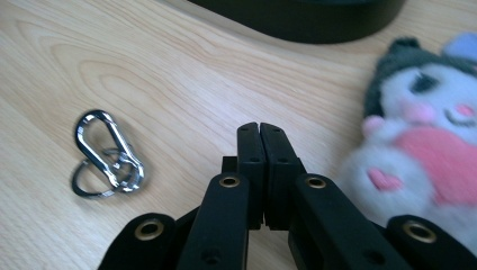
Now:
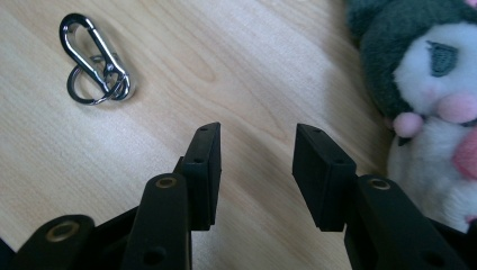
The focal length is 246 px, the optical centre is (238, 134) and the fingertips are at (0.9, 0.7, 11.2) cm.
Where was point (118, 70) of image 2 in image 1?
[131, 160]
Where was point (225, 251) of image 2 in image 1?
out of view
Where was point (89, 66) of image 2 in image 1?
[99, 159]
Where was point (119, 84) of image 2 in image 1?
[130, 176]
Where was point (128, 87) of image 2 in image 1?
[140, 177]
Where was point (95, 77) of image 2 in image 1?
[104, 169]
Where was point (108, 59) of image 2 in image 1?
[122, 149]
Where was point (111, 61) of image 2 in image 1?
[125, 151]
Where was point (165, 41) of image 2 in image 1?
[178, 132]
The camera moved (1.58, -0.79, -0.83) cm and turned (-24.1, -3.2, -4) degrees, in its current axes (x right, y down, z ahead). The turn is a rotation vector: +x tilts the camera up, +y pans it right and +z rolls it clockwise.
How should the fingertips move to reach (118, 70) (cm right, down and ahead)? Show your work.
In image 1: (131, 160)
Lens distortion: small
Corrected for the turn = (131, 160) rotated by (24.1, 3.2, 4) degrees = (144, 47)
Parallax in x = 144 - 118 = 26 px
Pixels from centre = 144 - 238 = -94 px
Depth = (focal length * move right - pixels from centre * move ahead) / parallax = (246 * 1.58 - (-94) * (-0.83)) / 26 = (388.68 - 78.02) / 26 = 310.66 / 26 = 11.9 cm
Right of the camera = (x - centre x) * depth / focal length = (118 - 238) * 11.9 / 246 = -5.8 cm
Down from the camera = (y - centre y) * depth / focal length = (70 - 134) * 11.9 / 246 = -3.1 cm
Offset = (right, down, depth) - fingertips = (-5.8, -3.1, 11.9) - (0.9, 0.7, 11.2) = (-6.7, -3.8, 0.7) cm
If I closed now, would that point be between the fingertips? no
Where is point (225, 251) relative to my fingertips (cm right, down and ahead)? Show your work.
In image 1: out of view, so can't triangulate
Depth ~ 12.1 cm
Right of the camera = (x - centre x) * depth / focal length = (225 - 238) * 12.1 / 246 = -0.6 cm
Down from the camera = (y - centre y) * depth / focal length = (251 - 134) * 12.1 / 246 = 5.8 cm
Offset = (right, down, depth) - fingertips = (-0.6, 5.8, 12.1) - (0.9, 0.7, 11.2) = (-1.5, 5.1, 0.9) cm
If I closed now, would that point be between the fingertips? no
